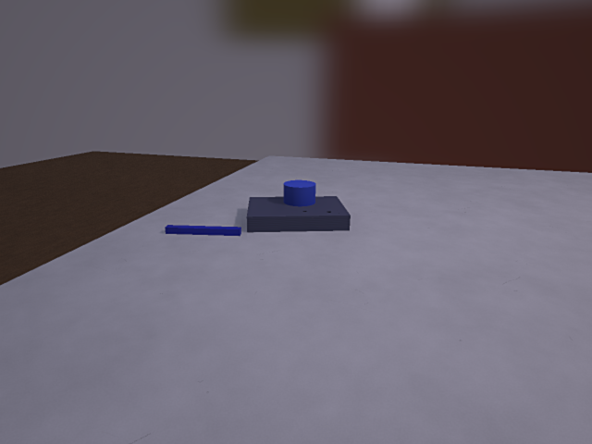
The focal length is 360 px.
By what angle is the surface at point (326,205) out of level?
0 deg
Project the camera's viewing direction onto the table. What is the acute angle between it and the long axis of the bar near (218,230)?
88 deg
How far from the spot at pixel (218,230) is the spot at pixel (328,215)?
5.0 inches
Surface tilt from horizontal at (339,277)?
0 deg
